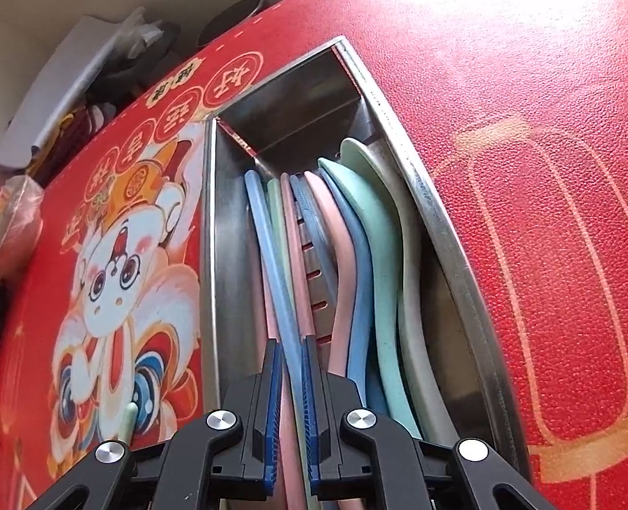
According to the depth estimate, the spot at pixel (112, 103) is 79.1 centimetres from the camera.
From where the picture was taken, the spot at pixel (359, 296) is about 11.8 centimetres away.
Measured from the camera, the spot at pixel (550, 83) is 14.1 centimetres away.
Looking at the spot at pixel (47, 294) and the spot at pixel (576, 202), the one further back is the spot at pixel (47, 294).
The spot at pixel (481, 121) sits 15.3 centimetres from the camera.
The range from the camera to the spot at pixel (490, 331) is 8.0 centimetres.
